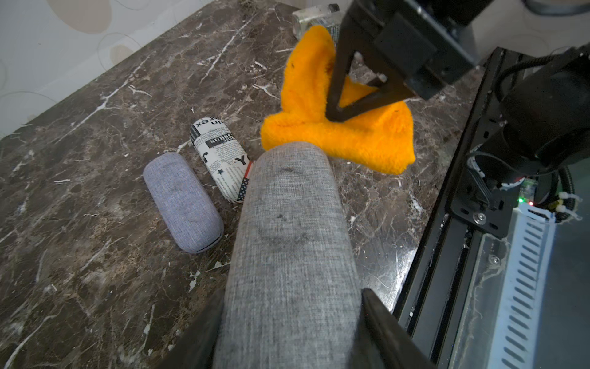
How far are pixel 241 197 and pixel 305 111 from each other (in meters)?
0.157

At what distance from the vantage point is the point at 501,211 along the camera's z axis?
277 millimetres

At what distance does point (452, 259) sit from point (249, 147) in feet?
1.081

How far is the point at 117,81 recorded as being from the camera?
1.485 ft

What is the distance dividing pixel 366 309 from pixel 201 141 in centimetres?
31.0

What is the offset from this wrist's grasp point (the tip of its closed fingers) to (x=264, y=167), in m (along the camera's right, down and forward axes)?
(-0.019, -0.060, 0.041)

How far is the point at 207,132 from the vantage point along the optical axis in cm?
32.6

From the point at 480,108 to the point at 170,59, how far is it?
650 millimetres

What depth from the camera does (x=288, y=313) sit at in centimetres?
7.7

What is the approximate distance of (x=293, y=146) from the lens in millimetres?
148

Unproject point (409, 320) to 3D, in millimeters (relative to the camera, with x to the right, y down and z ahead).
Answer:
(135, 148, 239)

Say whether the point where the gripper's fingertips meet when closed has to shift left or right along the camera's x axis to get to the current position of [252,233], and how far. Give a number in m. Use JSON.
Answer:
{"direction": "left", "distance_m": 0.020}

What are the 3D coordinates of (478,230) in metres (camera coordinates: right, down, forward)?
(0.248, 0.058, 0.275)

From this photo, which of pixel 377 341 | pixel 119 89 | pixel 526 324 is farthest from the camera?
pixel 119 89

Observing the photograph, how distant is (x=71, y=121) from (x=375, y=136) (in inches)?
22.05

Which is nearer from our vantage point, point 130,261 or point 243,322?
point 243,322

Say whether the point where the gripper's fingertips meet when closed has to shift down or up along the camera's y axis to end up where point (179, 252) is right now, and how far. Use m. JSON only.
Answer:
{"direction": "down", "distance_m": 0.038}

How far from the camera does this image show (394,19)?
9.3 centimetres

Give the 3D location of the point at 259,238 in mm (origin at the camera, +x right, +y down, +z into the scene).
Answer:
(-16, 24, 98)

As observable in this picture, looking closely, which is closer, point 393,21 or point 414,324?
point 393,21

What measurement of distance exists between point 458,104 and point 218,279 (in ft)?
1.596

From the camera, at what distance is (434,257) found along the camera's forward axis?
0.266m

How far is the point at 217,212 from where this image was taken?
0.927ft

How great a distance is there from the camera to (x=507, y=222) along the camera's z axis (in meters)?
0.271

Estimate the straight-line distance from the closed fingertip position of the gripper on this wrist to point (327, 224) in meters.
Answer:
0.037

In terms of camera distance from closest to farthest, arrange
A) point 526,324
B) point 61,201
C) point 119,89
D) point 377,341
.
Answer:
point 377,341, point 526,324, point 61,201, point 119,89

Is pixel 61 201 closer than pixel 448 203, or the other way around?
pixel 448 203
